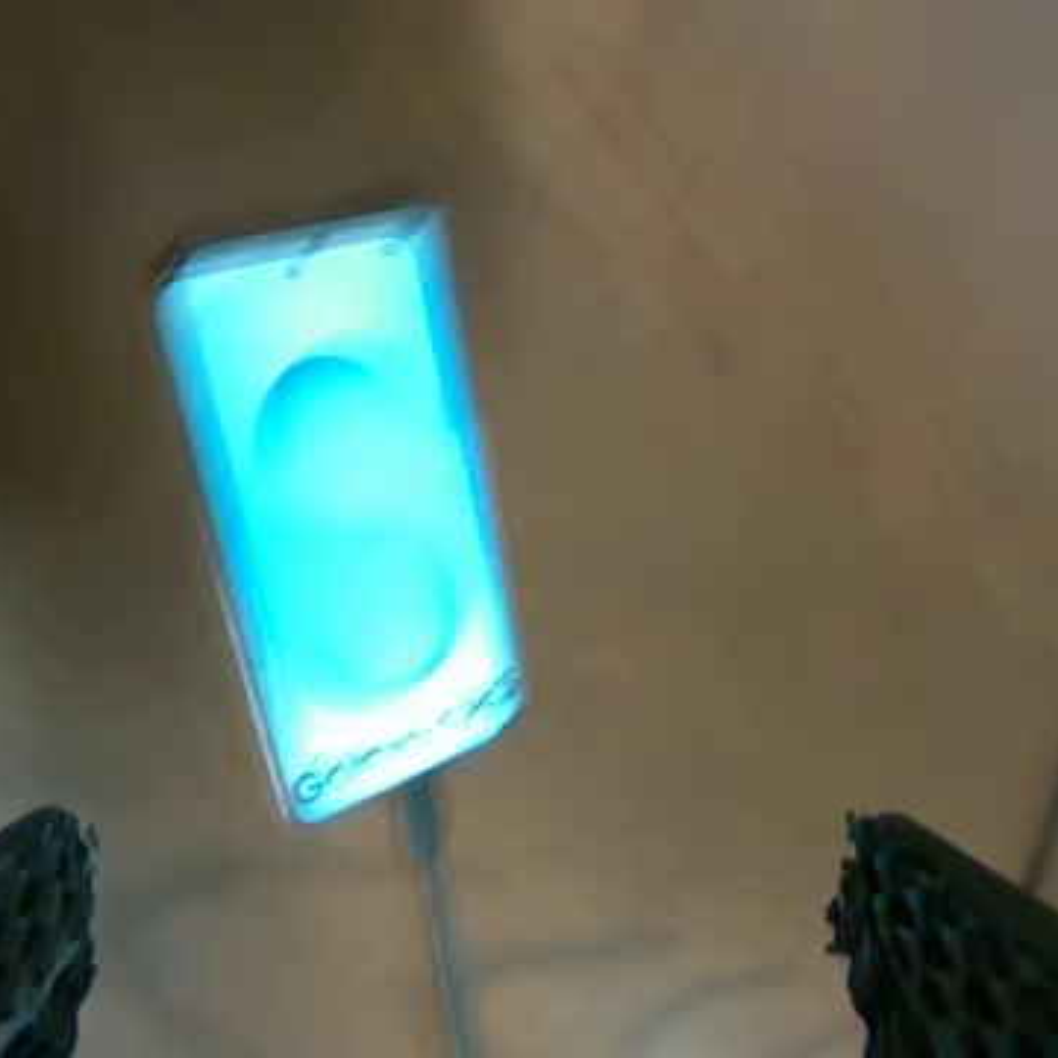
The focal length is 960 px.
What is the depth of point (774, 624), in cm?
34.5
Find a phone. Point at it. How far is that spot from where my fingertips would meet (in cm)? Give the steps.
Where the fingertips would meet: pixel (453, 869), depth ≈ 9.5 cm
Phone: pixel (310, 324), depth ≈ 22.4 cm
Forward = object depth - fingertip depth = 22.4 - 9.5 = 12.9 cm
Right of the fingertips ≈ -3.5 cm
Down from the fingertips ≈ -8.2 cm
Total distance = √(forward² + right² + down²) = √(12.9² + (-3.5)² + (-8.2)²) = 15.7 cm
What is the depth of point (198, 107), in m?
0.210
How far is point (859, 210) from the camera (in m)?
0.329
